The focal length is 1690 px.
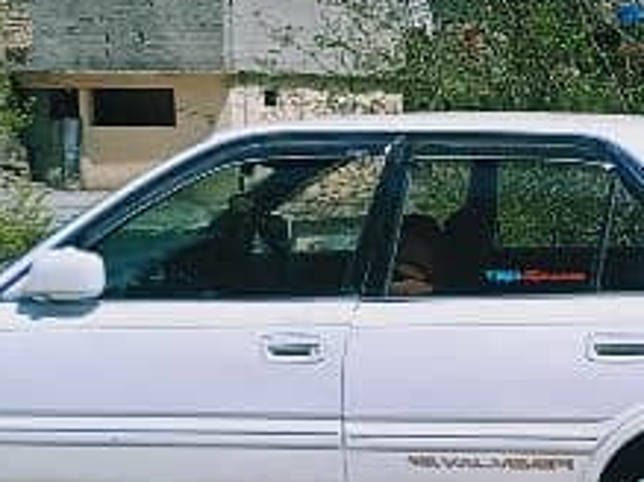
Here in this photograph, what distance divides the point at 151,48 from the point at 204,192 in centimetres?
4826

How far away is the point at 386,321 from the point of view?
5.13 meters

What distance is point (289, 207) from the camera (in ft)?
18.3

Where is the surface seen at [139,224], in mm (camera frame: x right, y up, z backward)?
(-559, 48, -5536)

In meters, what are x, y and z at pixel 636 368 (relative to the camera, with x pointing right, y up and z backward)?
(0.91, -0.37, -4.87)

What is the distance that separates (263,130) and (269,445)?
1.02 metres

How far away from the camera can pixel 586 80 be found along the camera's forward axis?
10899 mm

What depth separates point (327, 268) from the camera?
5378 mm

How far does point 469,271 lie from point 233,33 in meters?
45.8

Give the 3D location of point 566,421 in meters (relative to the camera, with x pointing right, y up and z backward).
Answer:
(0.71, -0.53, -4.94)

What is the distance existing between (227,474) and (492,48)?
683 cm

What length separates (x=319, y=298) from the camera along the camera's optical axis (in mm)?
5264

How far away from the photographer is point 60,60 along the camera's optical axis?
54.3 meters

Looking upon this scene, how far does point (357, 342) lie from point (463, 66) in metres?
6.79

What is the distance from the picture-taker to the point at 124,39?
53542 millimetres

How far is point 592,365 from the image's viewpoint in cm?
490

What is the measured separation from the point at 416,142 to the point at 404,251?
1.20ft

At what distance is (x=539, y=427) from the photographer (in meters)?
4.96
